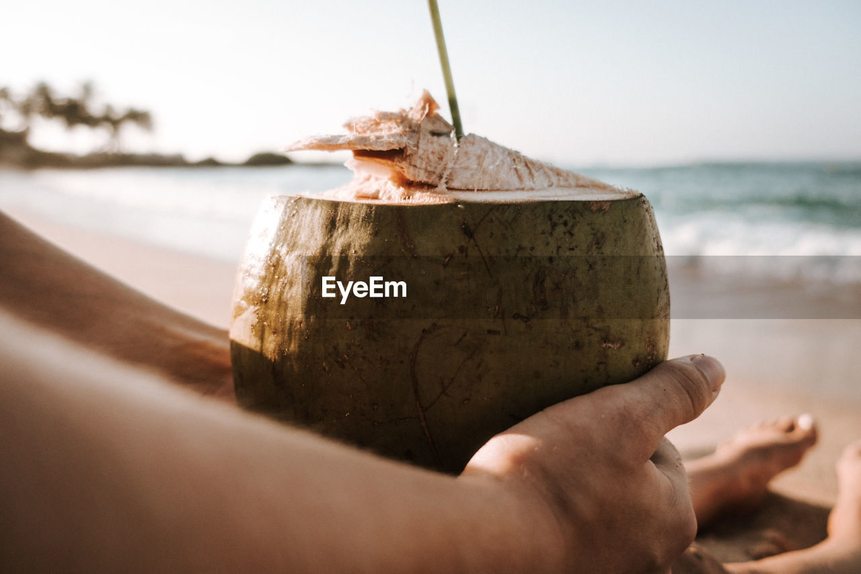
What size is the coconut shell along its longest edge?
1. 10.5 cm 2. 17.0 cm 3. 6.4 cm 4. 4.0 cm
2
Camera distance of the coconut shell?
1. 14.6 cm 2. 57.6 cm 3. 29.0 cm
3
